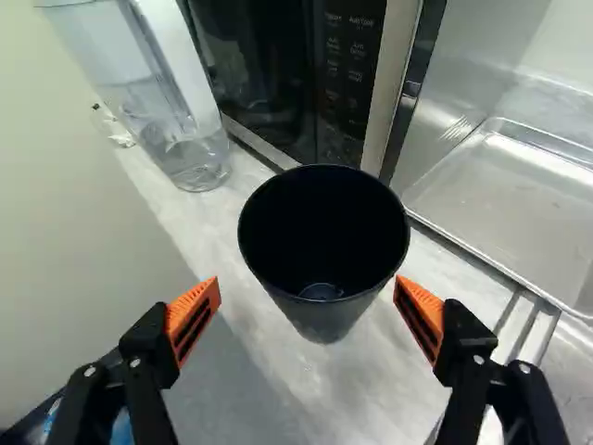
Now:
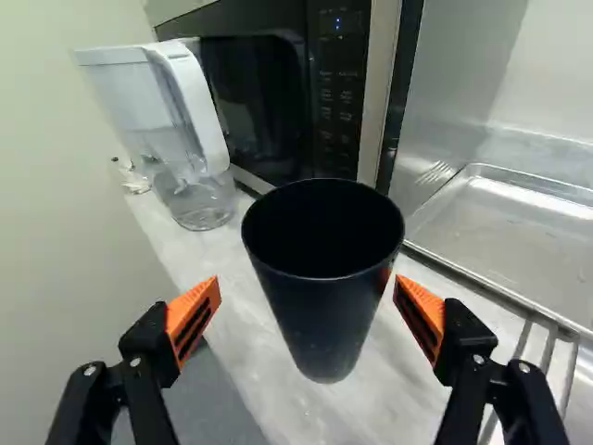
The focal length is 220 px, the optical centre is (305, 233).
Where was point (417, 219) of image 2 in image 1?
[426, 181]
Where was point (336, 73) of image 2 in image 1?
[346, 19]
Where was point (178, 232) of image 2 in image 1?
[174, 193]
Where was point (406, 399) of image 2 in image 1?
[393, 359]
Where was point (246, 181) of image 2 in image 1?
[240, 135]
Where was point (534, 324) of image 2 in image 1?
[521, 298]
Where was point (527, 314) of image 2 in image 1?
[516, 288]
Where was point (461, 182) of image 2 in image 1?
[478, 138]
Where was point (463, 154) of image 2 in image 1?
[486, 106]
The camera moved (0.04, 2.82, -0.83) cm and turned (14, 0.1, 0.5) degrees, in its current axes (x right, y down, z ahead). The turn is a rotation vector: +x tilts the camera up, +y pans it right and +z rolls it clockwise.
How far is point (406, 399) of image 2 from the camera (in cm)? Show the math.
Same point in image 1: (393, 359)
Lens distortion: small
Without the rotation = (393, 359) rotated by (-14, -0.1, -0.5) degrees = (412, 443)
Parallax in y = 443 - 399 = 44 px
Pixels from centre = 443 - 233 = 210 px
Depth = (focal length * move down - pixels from centre * move ahead) / parallax = (220 * 2.82 - 210 * (-0.83)) / 44 = (620.4 - (-174.3)) / 44 = 794.7 / 44 = 18.1 cm
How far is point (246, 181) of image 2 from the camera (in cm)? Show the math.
Same point in image 1: (240, 135)
Lens distortion: small
Without the rotation = (240, 135) rotated by (-14, -0.1, -0.5) degrees = (244, 195)
Parallax in y = 195 - 181 = 14 px
Pixels from centre = 195 - 233 = -38 px
Depth = (focal length * move down - pixels from centre * move ahead) / parallax = (220 * 2.82 - (-38) * (-0.83)) / 14 = (620.4 - 31.54) / 14 = 588.86 / 14 = 42.1 cm
